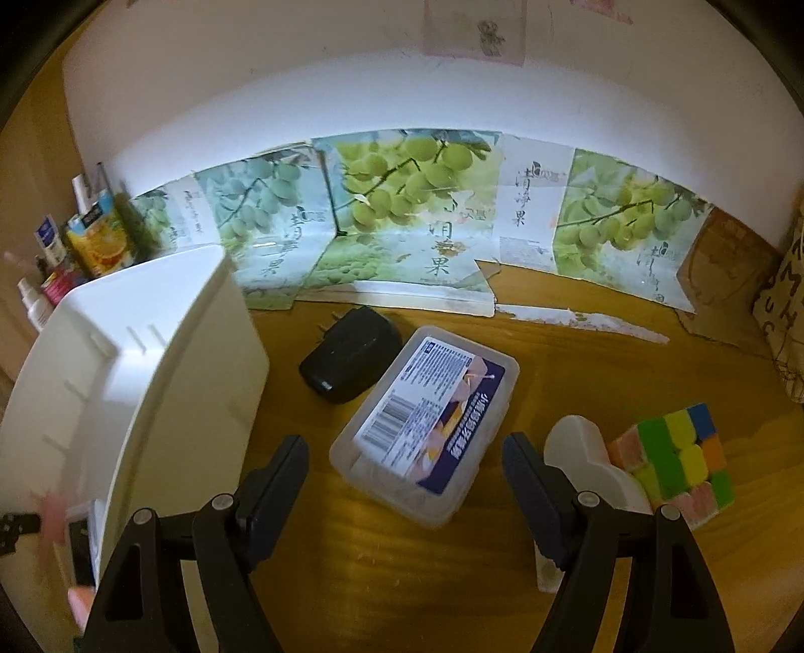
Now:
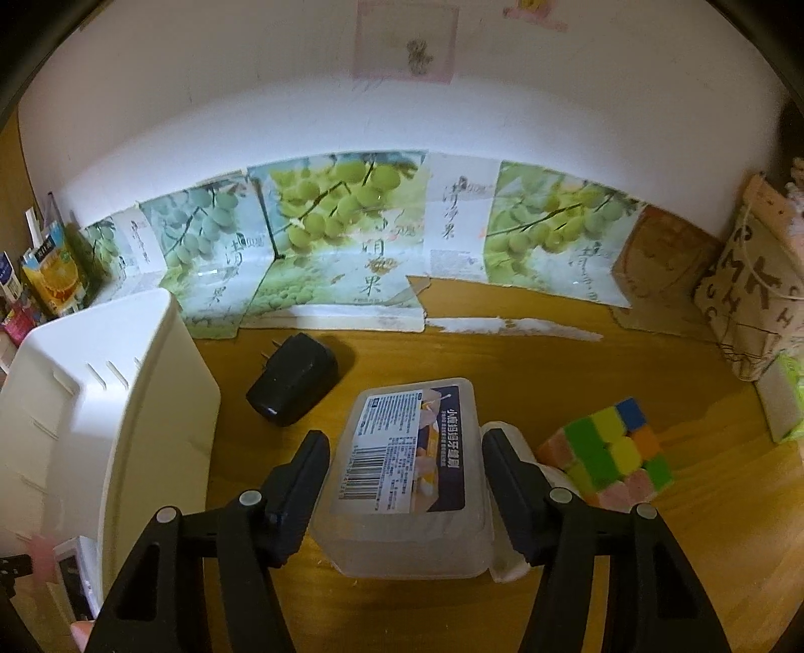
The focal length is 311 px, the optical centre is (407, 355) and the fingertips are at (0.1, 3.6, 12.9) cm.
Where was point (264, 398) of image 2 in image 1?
[318, 371]
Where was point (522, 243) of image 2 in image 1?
[592, 236]
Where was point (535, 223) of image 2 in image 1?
[606, 216]
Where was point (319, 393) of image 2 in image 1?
[380, 369]
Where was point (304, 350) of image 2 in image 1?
[366, 324]
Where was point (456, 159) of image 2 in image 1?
[529, 143]
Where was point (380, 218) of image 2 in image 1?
[449, 199]
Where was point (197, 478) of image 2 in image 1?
[234, 449]
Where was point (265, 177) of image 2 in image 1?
[330, 149]
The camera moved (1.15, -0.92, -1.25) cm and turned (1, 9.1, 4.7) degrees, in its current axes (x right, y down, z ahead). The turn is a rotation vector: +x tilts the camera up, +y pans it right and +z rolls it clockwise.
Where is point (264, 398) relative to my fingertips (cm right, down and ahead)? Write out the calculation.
Match in image 1: (318, 371)
Lens distortion: too large to triangulate
Depth by eye ≈ 17.2 cm
Right of the camera ≈ -8.6 cm
Down from the camera ≈ 2.6 cm
Offset = (right, down, depth) - fingertips = (-8.6, 2.6, 17.2) - (0.1, 3.6, 12.9) = (-8.7, -1.0, 4.3) cm
Would closing now pinch that exact spot? no
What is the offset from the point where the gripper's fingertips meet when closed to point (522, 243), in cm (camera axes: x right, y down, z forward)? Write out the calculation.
Match in image 1: (592, 236)
Lens distortion: too large to triangulate
Depth by eye ≈ 28.0 cm
Right of the camera ≈ 11.5 cm
Down from the camera ≈ -11.2 cm
Offset = (right, down, depth) - fingertips = (11.5, -11.2, 28.0) - (0.1, 3.6, 12.9) = (11.4, -14.8, 15.1) cm
Would closing now pinch that exact spot? no
